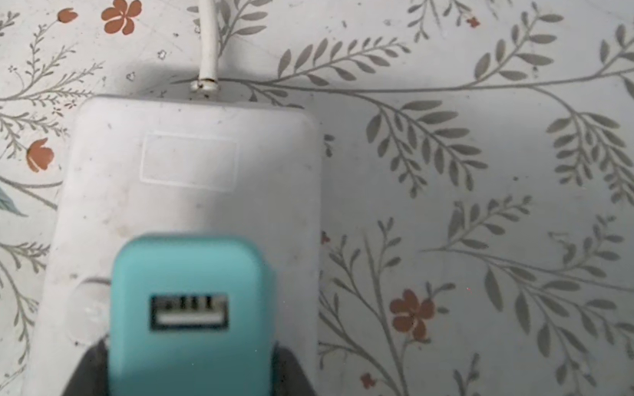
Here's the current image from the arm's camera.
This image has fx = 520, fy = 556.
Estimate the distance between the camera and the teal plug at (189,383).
8.4 cm

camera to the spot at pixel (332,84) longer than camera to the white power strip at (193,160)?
yes

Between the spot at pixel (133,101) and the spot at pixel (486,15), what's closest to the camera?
the spot at pixel (133,101)

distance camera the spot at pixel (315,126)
15.8 cm

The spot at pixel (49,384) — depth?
13.9 cm

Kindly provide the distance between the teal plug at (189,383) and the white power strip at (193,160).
7.8 cm

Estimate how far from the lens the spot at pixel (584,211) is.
19.1 cm

